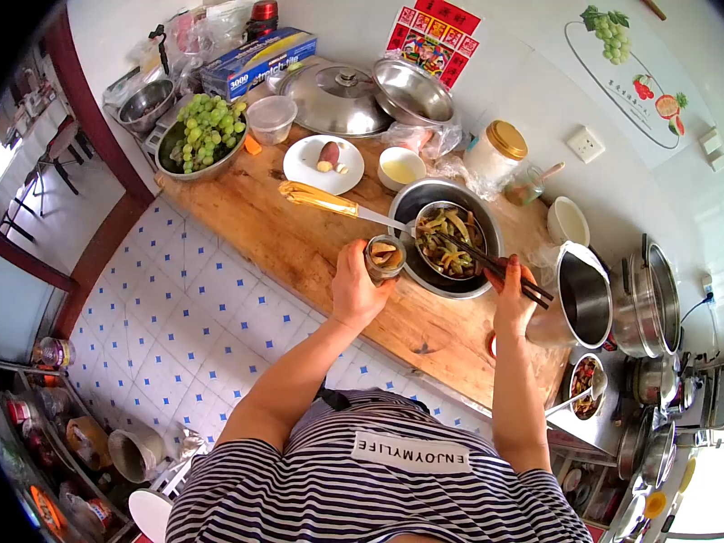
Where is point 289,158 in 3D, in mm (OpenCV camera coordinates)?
(-162, -248, 559)

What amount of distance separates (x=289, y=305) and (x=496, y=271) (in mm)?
1118

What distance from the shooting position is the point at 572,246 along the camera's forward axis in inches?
19.02

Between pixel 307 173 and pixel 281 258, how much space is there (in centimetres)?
19.1

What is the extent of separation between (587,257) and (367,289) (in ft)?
1.72

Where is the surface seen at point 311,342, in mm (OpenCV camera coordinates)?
(-72, 98, 374)

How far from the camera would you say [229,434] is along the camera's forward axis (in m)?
0.25

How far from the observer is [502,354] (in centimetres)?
35.4

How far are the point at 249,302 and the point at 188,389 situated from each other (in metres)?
0.58

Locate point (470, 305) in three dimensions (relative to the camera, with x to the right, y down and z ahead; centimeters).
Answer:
(23.0, 7.3, 55.8)

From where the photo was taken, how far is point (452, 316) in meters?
0.54

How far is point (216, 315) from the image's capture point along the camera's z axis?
4.112 feet

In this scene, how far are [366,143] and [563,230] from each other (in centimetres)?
57.0

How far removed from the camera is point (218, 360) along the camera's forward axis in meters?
1.20

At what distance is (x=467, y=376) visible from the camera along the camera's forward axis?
517 millimetres

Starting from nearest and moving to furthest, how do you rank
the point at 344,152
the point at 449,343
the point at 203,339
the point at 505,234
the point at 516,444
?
the point at 516,444 → the point at 449,343 → the point at 344,152 → the point at 505,234 → the point at 203,339

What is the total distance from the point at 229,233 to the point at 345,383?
966mm

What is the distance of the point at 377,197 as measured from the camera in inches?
23.31

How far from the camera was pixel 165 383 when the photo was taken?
1107 mm

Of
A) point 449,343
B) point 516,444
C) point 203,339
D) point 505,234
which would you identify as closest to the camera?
point 516,444

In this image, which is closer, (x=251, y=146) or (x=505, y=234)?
(x=251, y=146)

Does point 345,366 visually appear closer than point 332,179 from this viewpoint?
No

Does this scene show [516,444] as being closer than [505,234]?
Yes
